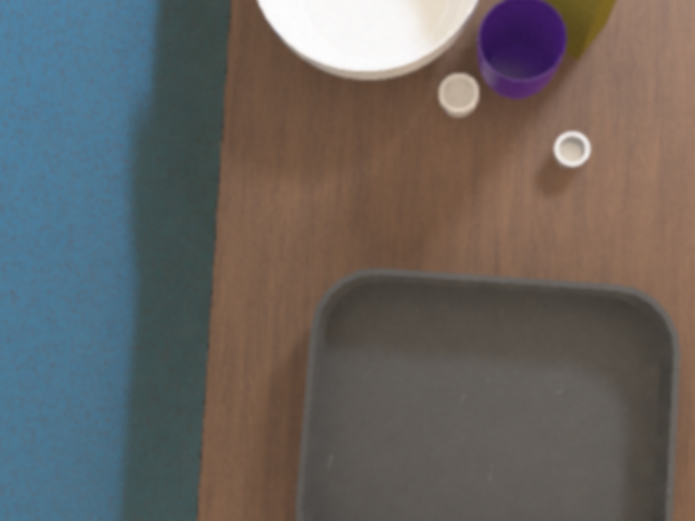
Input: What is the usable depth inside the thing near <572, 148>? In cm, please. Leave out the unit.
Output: 2
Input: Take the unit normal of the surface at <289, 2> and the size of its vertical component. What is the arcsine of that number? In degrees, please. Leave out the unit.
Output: 47
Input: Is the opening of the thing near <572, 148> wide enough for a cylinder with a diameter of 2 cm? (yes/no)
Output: yes
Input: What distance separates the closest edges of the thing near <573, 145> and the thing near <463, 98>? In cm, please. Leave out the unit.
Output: 10
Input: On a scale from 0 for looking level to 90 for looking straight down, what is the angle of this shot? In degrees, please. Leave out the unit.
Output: 79
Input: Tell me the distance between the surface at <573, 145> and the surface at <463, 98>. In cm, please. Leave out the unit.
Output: 13
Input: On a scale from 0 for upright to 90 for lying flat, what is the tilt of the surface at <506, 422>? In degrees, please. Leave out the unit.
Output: 90
